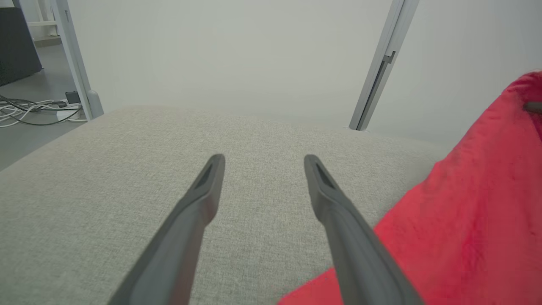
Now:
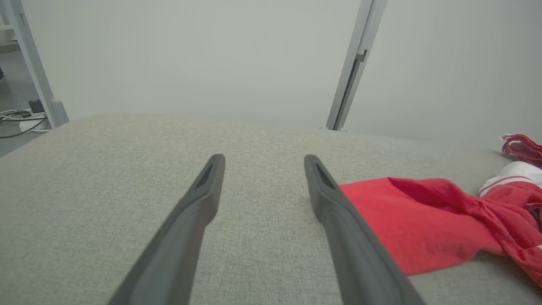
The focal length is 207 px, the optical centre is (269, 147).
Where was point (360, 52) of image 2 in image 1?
[388, 53]
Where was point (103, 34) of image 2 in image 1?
[140, 32]
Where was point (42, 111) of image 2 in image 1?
[78, 102]
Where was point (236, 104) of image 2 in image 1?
[261, 102]
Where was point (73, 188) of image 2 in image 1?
[123, 169]
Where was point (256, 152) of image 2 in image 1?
[285, 147]
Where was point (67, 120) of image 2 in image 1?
[101, 111]
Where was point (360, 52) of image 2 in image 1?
[388, 54]
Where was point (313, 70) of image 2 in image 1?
[339, 70]
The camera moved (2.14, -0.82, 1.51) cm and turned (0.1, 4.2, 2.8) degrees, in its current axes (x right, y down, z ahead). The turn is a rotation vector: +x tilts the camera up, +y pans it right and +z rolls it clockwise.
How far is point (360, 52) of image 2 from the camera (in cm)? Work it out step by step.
Same point in image 1: (388, 53)
Lens distortion: small
Corrected for the turn = (388, 53) rotated by (-0.1, -4.2, -2.8) degrees = (364, 52)
Parallax in x = 364 - 360 = 4 px, too small to triangulate
Estimated depth: about 61.0 cm
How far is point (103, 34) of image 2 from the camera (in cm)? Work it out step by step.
Same point in image 1: (140, 32)
Lens distortion: too large to triangulate
Estimated depth: about 59.5 cm
